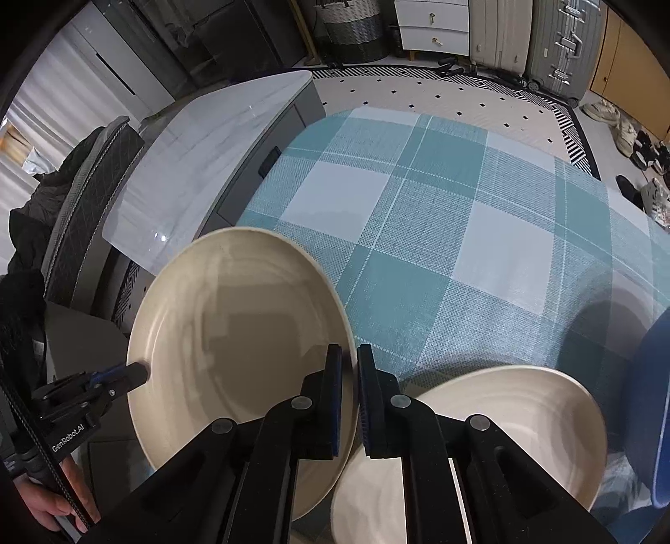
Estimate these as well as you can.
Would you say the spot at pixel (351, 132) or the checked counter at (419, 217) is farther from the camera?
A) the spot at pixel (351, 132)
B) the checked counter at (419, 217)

A

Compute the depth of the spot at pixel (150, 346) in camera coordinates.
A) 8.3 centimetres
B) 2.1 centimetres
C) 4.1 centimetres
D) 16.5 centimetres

D

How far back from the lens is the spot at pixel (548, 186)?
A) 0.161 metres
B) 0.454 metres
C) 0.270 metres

A

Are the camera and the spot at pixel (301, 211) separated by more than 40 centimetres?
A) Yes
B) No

B

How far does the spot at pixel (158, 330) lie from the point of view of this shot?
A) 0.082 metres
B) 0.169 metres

B

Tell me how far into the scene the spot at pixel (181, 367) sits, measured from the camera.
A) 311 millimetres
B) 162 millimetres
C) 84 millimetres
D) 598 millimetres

B

